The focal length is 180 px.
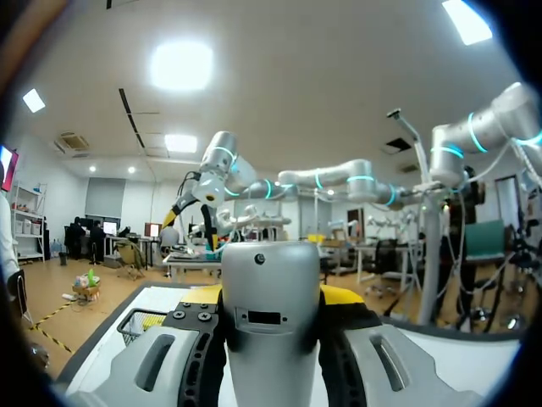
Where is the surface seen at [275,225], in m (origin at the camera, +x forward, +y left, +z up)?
(2.297, -0.005, -0.205)

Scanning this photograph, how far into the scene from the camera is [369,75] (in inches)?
53.74

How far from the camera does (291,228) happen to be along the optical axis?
4.927m

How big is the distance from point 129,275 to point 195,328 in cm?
408.8

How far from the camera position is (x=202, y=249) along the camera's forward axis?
1670mm

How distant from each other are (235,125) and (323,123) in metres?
1.353

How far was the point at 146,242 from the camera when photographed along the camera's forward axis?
11.299ft

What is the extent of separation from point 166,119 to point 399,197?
2.972 metres

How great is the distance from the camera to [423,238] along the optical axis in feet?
10.057

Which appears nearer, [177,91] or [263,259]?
[263,259]

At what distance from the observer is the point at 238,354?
0.068m

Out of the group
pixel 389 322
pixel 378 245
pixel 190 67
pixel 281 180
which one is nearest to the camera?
pixel 389 322

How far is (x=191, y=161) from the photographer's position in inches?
143.26

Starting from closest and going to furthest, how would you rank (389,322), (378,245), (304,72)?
1. (389,322)
2. (304,72)
3. (378,245)

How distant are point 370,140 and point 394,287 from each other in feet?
8.615

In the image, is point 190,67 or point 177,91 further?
point 177,91

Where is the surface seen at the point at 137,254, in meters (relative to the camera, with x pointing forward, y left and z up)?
(2.571, 2.589, -0.843)

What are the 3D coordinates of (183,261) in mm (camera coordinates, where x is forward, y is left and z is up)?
(1365, 796, -447)

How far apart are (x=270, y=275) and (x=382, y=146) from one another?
3.676 m

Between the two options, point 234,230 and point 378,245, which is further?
point 378,245

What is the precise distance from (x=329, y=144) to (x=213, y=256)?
273.7 centimetres

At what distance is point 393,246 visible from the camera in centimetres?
233.3

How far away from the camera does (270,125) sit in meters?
2.575
